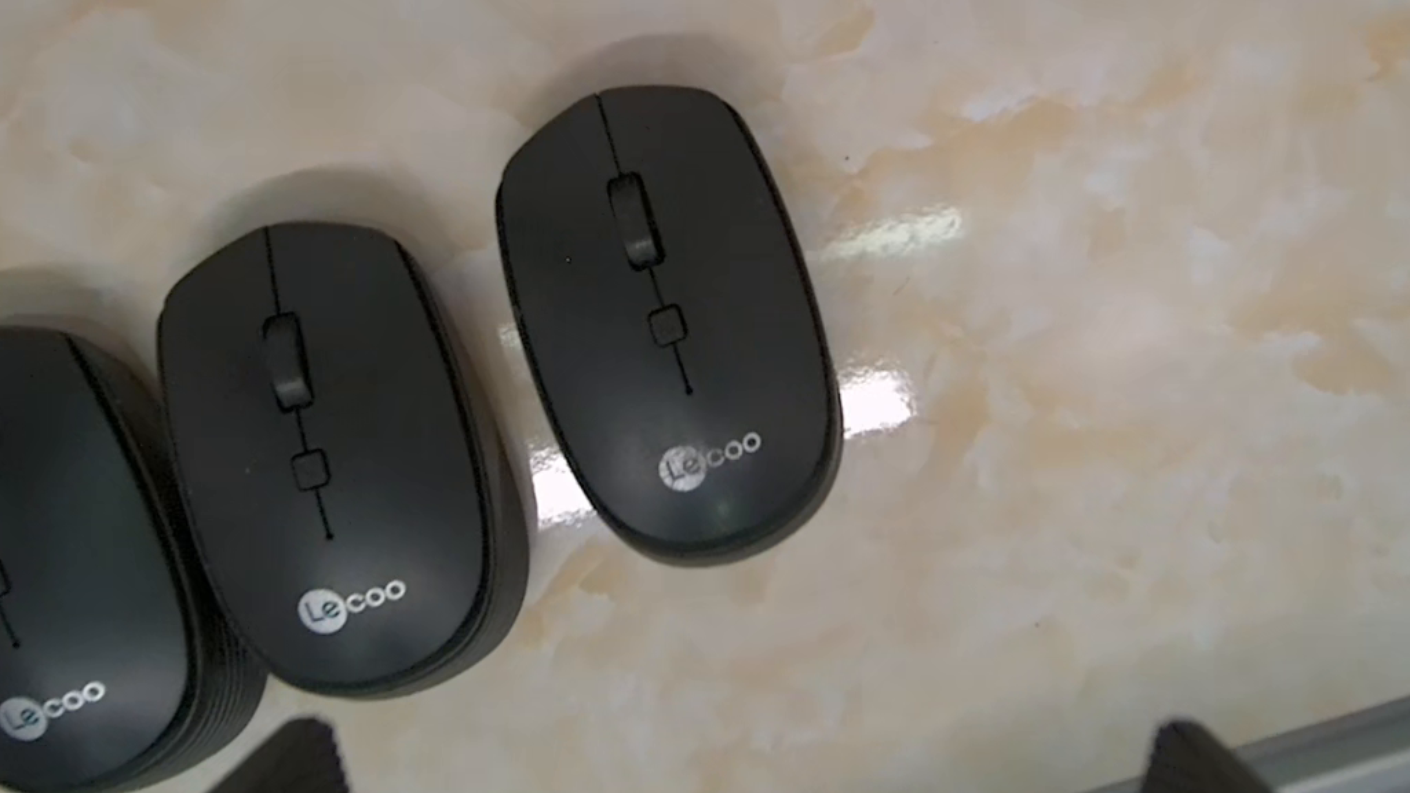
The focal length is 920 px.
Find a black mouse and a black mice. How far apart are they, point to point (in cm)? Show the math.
Black mouse: at (80, 669), depth ≈ 17.6 cm
Black mice: at (658, 285), depth ≈ 17.6 cm
Difference in the image plane ≈ 13.0 cm
Depth difference = 17.6 - 17.6 = 0.0 cm
Distance = √(difference in the image plane² + depth difference²) = √(13.0² + 0.0²) = 13.0 cm
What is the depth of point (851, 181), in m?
0.20
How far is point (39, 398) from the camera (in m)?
0.17
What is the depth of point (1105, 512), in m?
0.23
